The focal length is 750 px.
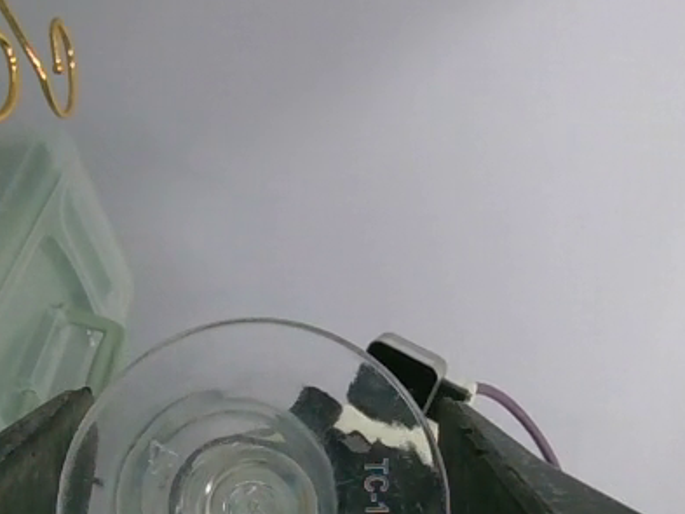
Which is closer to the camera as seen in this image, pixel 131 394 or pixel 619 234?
pixel 131 394

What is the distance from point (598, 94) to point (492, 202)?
15.5 cm

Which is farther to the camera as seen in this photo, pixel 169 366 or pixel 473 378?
pixel 473 378

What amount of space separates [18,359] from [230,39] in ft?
1.490

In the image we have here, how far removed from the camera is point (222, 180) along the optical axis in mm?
850

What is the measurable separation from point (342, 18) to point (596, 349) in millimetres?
471

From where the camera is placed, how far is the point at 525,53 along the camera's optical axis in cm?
82.2

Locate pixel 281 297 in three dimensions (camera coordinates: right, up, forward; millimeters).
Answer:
(-72, -48, 871)

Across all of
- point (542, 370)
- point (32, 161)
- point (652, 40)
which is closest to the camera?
point (32, 161)

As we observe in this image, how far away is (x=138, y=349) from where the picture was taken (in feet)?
2.898

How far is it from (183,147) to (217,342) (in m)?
0.741

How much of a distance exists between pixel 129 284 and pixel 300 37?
0.320 m

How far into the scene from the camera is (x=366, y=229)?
2.810 feet

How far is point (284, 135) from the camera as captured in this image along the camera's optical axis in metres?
0.841

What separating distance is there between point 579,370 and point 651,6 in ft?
1.314

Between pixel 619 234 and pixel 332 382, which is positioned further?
pixel 619 234

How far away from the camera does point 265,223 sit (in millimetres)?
857

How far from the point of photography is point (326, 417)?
0.131m

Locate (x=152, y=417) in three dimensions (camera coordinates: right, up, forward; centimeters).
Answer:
(-3.4, -2.8, 12.9)

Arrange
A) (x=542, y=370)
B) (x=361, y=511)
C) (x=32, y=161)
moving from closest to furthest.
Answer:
(x=361, y=511) → (x=32, y=161) → (x=542, y=370)

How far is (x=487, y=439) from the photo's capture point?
115 millimetres

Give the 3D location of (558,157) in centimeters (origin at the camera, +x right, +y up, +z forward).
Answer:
(23.3, 10.6, 84.4)

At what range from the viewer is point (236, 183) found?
2.789 feet
